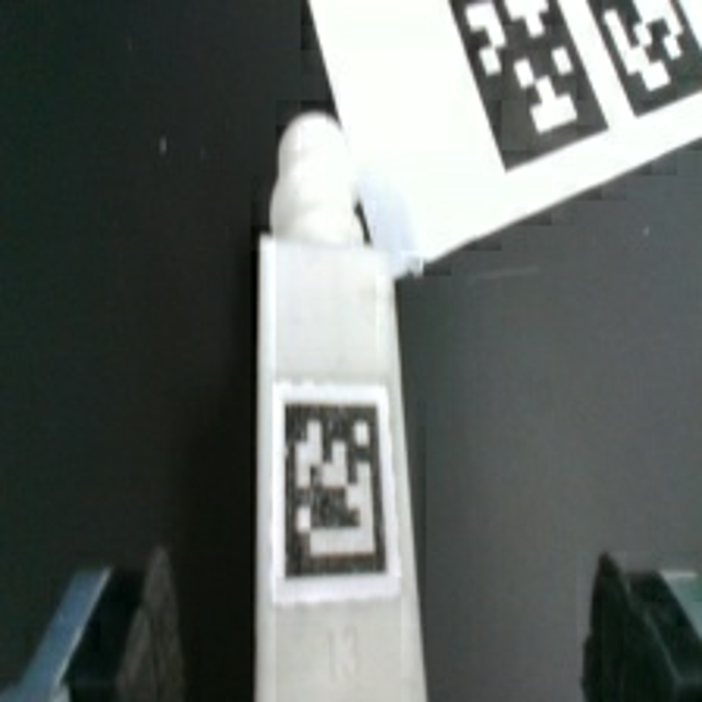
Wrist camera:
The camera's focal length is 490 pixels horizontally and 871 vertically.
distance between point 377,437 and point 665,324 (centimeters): 11.8
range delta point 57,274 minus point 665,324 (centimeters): -3.3
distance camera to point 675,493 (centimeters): 15.0
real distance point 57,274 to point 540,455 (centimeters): 13.6
